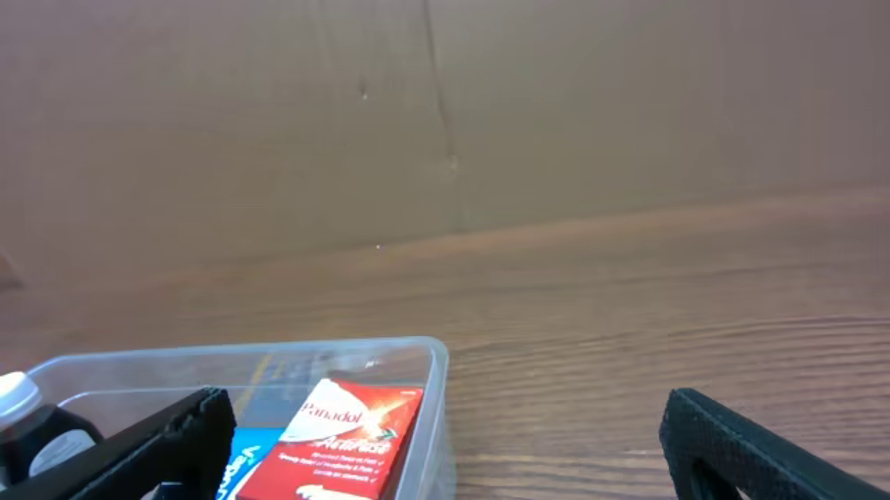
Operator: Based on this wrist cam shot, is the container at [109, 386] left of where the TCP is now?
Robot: Yes
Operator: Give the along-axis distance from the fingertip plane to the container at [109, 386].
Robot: I'd say 7.5 inches.
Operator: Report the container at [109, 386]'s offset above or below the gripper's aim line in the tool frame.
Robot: You'd move 6.5 inches down.
